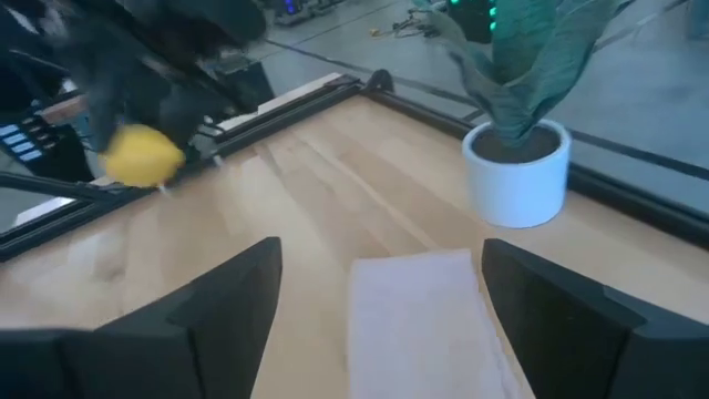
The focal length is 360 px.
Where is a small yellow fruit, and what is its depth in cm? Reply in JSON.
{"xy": [144, 160], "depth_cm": 25.1}
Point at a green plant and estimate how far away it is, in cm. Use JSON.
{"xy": [517, 83], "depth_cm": 26.6}
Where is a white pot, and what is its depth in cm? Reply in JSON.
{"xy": [517, 190], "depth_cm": 32.6}
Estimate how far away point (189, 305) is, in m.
0.07
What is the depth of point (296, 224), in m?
0.45
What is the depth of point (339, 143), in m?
0.59
